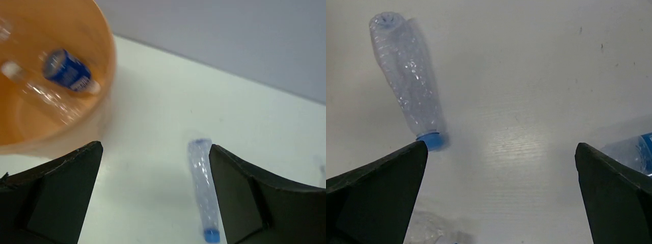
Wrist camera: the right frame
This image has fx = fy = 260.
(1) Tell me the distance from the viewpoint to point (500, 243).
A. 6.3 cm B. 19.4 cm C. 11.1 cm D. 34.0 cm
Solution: D.
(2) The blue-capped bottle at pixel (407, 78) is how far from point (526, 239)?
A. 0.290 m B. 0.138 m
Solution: A.
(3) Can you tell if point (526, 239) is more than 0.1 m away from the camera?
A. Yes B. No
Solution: A.
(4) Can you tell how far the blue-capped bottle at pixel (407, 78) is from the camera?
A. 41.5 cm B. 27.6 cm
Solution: A.
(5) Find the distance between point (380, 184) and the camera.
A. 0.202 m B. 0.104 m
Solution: B.
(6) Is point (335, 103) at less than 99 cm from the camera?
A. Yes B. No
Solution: A.
